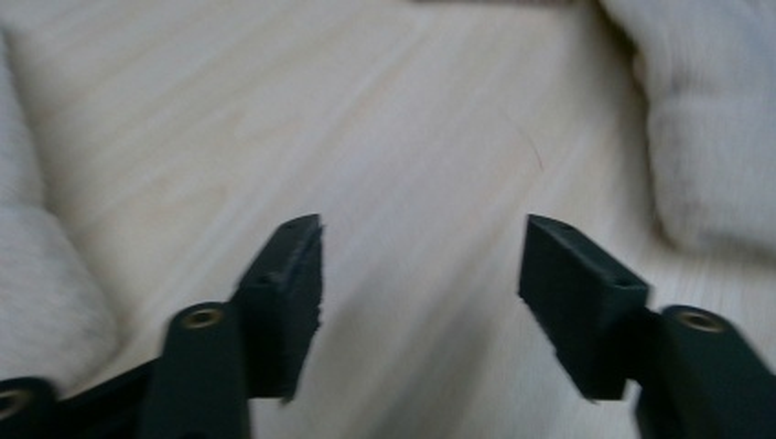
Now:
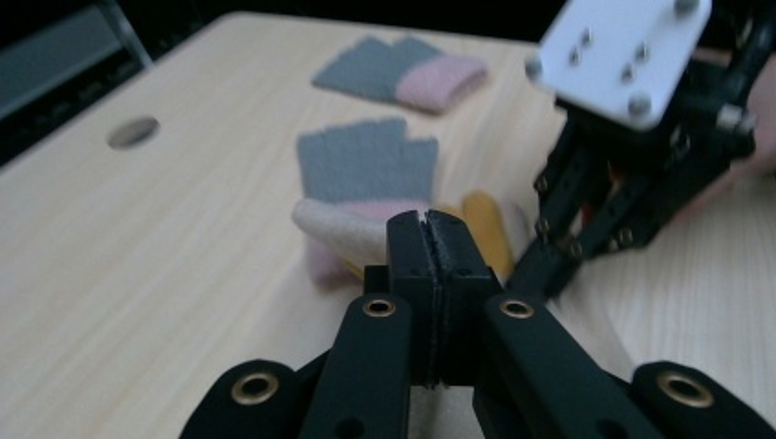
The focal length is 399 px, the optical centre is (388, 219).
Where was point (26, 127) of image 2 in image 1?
out of view
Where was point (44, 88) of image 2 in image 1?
out of view
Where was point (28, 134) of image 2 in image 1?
out of view
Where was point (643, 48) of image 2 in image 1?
moved
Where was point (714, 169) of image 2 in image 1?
moved
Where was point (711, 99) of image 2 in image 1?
moved
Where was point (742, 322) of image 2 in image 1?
out of view
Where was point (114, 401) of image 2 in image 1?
[120, 64]
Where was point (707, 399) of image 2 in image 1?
on the gripper
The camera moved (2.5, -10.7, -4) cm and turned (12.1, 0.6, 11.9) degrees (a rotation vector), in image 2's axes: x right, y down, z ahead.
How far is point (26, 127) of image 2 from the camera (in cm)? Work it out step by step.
Match in image 1: out of view, so can't triangulate
Depth by eye ≈ 142.7 cm
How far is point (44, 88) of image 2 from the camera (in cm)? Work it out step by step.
Match in image 1: out of view, so can't triangulate
Depth by eye ≈ 142.4 cm
